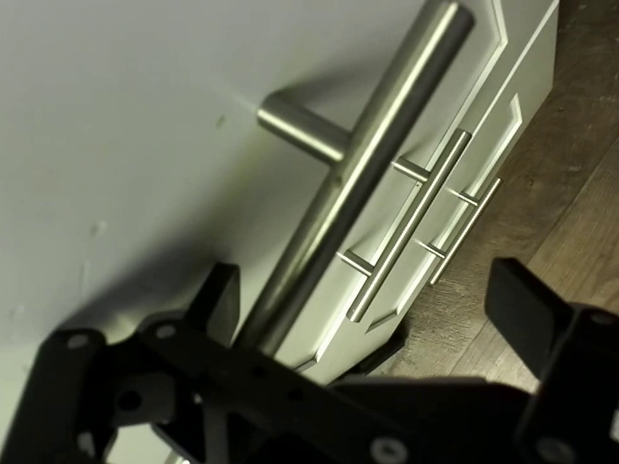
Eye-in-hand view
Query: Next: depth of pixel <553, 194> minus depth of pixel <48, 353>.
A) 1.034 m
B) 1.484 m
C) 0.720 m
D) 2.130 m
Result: C) 0.720 m
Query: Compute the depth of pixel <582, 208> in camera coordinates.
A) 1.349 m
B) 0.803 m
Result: B) 0.803 m
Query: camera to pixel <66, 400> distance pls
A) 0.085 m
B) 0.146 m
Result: A) 0.085 m
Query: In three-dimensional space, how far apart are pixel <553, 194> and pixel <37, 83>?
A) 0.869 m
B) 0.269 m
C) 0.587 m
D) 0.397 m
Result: A) 0.869 m
